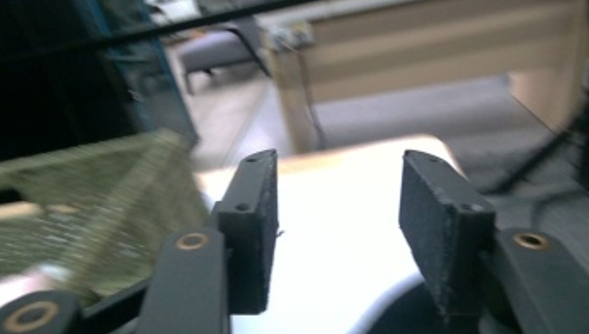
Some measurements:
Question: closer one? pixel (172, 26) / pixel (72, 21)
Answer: pixel (172, 26)

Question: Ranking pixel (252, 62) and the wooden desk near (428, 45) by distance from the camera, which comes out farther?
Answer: pixel (252, 62)

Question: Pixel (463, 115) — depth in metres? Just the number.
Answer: 1.88

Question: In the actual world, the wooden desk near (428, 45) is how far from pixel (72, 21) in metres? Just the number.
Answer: 1.31

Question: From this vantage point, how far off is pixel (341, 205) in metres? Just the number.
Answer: 0.35

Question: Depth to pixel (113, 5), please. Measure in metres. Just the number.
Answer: 1.58

